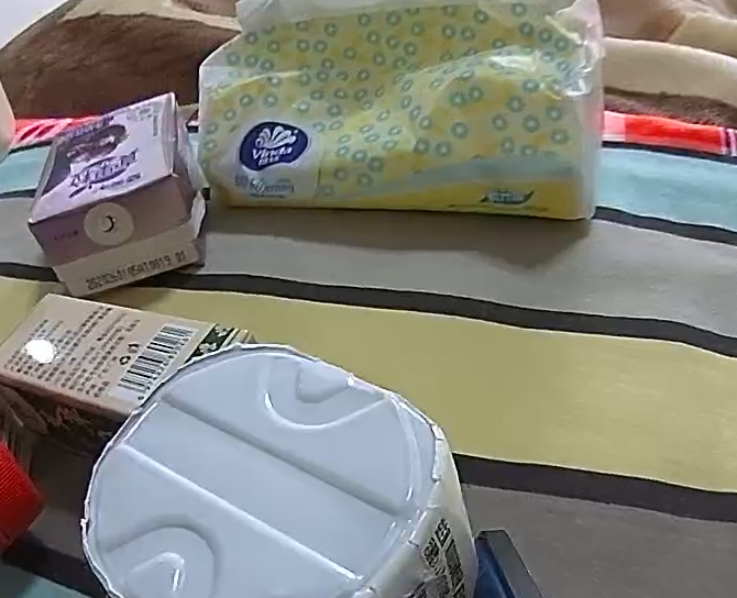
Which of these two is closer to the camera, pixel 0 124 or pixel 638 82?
pixel 0 124

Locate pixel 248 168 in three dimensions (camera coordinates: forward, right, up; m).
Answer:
(0.224, -0.040, 0.044)

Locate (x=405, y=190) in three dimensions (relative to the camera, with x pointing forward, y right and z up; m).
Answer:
(0.211, 0.012, 0.034)

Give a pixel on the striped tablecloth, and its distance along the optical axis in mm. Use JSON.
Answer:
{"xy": [660, 356], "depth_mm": 163}

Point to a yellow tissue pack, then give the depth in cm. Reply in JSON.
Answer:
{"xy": [407, 103], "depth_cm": 21.1}

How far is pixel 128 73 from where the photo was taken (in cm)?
46.1

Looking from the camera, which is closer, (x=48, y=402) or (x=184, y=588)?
(x=184, y=588)

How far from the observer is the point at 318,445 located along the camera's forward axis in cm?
8.6

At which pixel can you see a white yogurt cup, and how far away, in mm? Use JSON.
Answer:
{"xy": [275, 510], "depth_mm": 79}

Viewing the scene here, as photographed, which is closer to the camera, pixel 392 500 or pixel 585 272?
pixel 392 500

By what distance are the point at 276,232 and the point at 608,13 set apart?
0.412 metres

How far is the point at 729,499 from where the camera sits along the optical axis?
0.130 metres

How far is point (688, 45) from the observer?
434 millimetres

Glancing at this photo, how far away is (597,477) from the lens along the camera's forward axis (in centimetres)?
14.0

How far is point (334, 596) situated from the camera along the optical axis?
0.232 feet

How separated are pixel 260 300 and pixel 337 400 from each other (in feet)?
0.373

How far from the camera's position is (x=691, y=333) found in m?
0.168

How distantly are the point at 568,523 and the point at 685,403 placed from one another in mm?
45

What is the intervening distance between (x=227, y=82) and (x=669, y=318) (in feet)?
0.547

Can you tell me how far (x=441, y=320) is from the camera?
0.184m
